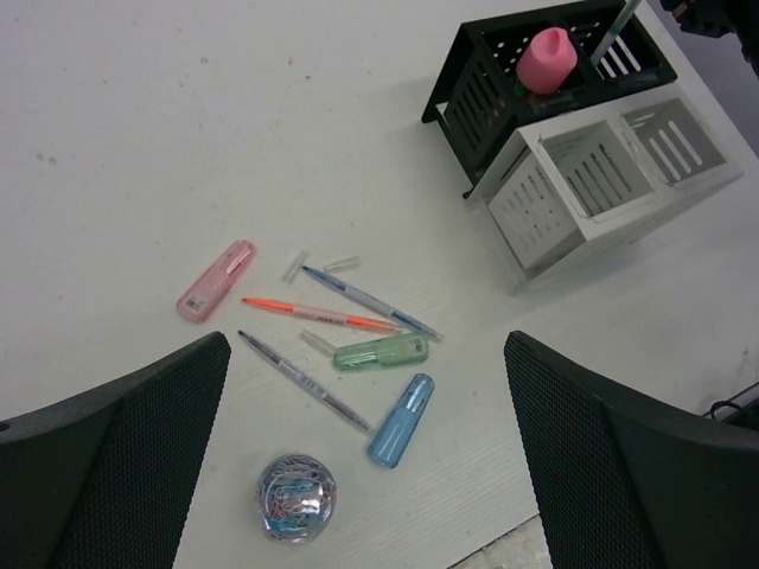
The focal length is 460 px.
Ignoring the half of the frame that the white container @ (586, 180) is missing from, which half remains to look at, left or right? Answer in JSON.
Answer:
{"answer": "right"}
Which of the image's two halves, left or right, should you print if you want the white container @ (586, 180) out of the print? Answer in JSON.
Answer:
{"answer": "left"}
